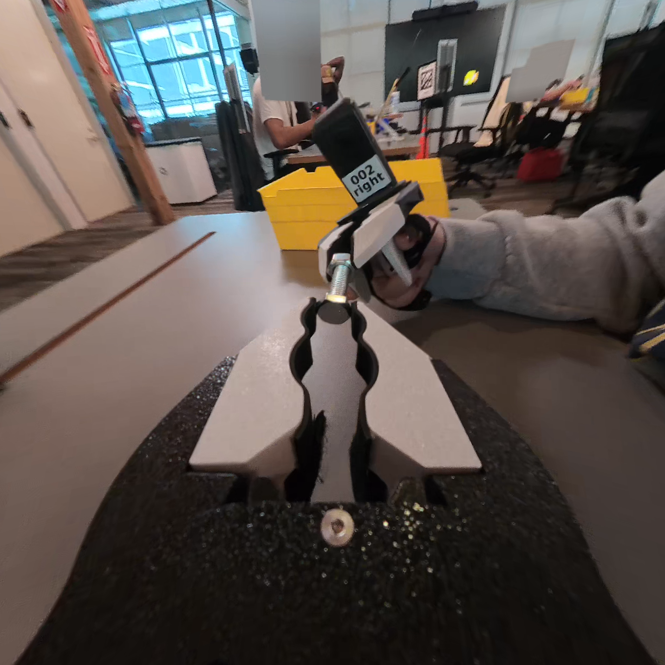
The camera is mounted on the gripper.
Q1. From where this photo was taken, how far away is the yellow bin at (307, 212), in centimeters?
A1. 44.7 cm

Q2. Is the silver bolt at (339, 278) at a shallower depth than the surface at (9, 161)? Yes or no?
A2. yes

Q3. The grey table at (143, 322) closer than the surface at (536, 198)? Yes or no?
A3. yes

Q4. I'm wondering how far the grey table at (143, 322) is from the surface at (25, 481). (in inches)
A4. 7.8 in

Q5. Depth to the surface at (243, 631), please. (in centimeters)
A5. 3.9 cm

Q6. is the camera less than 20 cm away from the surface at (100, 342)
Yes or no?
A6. no

